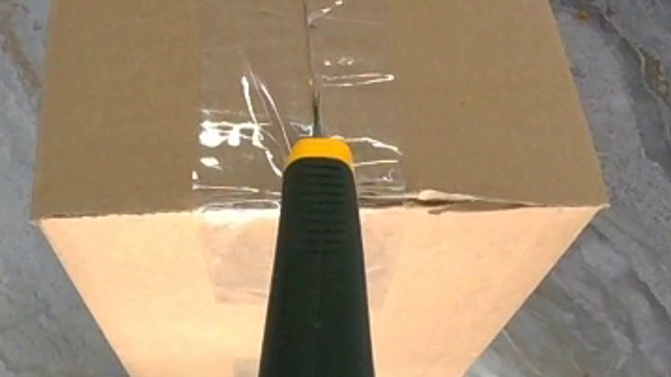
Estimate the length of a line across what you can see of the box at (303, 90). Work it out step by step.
Actual size ≈ 13.7 cm
Endpoints: (45, 90), (574, 90)
Size in the image = 574 − 45 = 529 px
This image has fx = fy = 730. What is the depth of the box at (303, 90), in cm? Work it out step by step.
Distance = focal length × actual size ÷ size in the image = 730 × 13.7 ÷ 529 = 18.9 cm
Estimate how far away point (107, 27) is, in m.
0.192
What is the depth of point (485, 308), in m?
0.242
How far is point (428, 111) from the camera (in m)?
0.189
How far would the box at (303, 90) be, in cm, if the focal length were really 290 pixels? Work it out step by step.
Distance = focal length × actual size ÷ size in the image = 290 × 13.7 ÷ 529 = 7.5 cm
